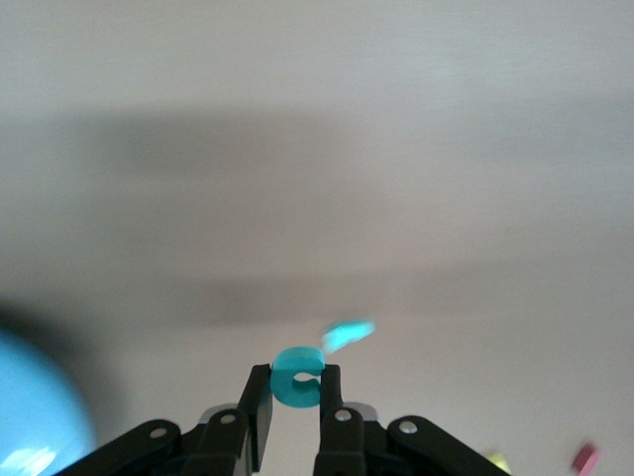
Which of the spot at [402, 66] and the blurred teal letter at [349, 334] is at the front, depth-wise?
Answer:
spot at [402, 66]
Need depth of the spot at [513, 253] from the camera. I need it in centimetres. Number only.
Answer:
23.7
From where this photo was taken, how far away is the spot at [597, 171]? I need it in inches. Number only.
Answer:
8.7
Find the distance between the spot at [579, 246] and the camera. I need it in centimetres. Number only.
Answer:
23.7
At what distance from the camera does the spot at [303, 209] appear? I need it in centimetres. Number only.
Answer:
22.2
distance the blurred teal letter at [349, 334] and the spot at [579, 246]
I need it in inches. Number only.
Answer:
6.1
